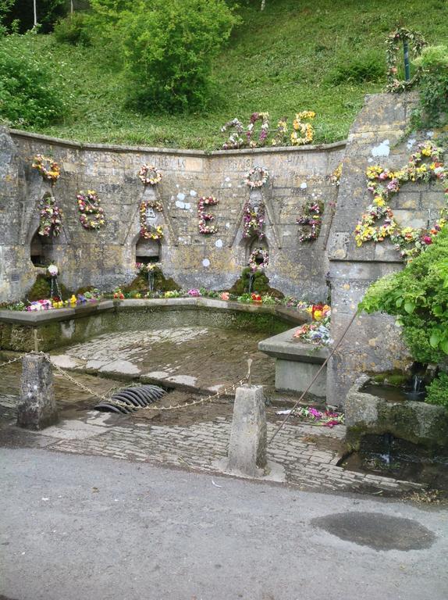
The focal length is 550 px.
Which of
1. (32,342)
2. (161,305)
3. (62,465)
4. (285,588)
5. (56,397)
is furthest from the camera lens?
(161,305)

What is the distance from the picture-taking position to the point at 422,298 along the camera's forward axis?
15.7 ft

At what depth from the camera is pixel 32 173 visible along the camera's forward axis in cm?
1075

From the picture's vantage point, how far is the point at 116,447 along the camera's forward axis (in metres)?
6.13

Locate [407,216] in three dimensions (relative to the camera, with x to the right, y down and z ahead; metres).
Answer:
(2.23, -1.02, 6.66)

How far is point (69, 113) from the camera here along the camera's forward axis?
611 inches

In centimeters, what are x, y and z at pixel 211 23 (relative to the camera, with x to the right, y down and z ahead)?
(-36, -811, 1606)

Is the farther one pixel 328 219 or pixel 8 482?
pixel 328 219

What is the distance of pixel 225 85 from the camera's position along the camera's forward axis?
60.6ft

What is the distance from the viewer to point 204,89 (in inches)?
649

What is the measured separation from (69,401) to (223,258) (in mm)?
5942

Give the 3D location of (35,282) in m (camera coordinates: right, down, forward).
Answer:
(-3.77, -0.35, 10.95)

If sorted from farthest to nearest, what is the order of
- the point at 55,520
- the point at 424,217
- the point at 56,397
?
the point at 56,397 > the point at 424,217 > the point at 55,520

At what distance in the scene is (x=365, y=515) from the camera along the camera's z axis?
4.52 meters

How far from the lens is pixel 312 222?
11.5 m

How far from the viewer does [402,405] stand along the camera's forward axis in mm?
5570

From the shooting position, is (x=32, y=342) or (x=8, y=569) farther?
(x=32, y=342)

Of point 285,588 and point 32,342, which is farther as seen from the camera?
point 32,342

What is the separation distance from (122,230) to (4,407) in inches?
228

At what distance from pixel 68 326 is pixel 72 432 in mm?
4447

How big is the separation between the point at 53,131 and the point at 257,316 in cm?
673

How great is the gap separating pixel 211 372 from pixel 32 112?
9.25 meters

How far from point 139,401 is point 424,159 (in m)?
4.88
